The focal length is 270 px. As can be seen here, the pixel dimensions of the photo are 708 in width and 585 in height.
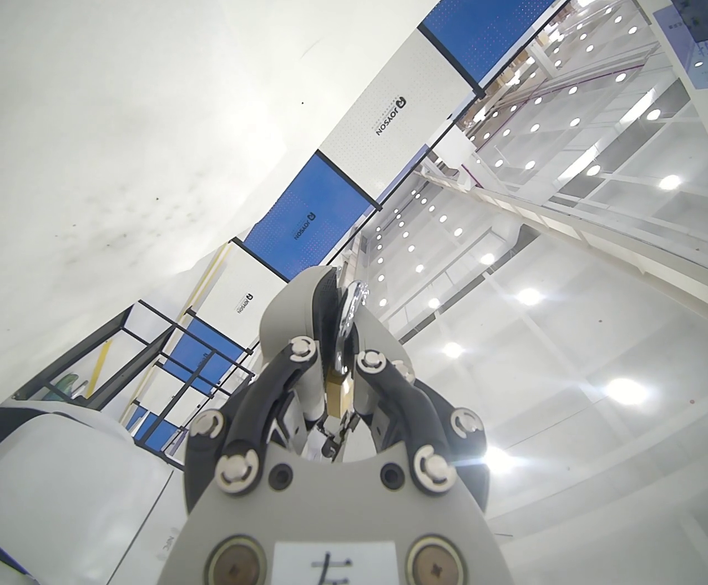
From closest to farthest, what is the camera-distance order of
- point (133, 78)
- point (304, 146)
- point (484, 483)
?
point (484, 483), point (133, 78), point (304, 146)

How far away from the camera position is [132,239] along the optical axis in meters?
0.17

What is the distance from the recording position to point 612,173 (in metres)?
4.27

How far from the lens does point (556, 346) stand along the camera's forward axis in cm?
437.6

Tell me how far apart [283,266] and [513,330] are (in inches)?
169.28

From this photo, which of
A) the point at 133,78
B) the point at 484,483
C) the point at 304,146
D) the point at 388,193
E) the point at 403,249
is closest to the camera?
the point at 484,483

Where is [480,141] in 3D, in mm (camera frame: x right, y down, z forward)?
(3188, -3791, 6627)

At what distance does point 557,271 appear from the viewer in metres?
4.77

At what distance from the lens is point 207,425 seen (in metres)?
0.07

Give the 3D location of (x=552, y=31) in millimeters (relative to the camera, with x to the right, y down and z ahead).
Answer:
(4421, -5786, 5368)

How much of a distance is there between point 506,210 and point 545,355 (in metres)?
3.11

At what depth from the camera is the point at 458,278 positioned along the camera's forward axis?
20.180 ft

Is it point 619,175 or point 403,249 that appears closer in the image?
point 619,175

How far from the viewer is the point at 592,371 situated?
12.996ft

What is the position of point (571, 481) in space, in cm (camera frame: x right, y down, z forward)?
(339.5, 295.1, 392.4)

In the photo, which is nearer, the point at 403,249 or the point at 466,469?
the point at 466,469

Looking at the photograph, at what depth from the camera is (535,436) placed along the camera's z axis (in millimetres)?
4383

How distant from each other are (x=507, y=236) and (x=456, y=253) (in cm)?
110.2

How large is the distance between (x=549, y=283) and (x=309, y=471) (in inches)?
233.27

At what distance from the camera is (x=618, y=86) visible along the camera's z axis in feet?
14.82

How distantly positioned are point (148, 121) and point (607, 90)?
7.74 meters

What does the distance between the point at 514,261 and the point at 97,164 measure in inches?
244.68
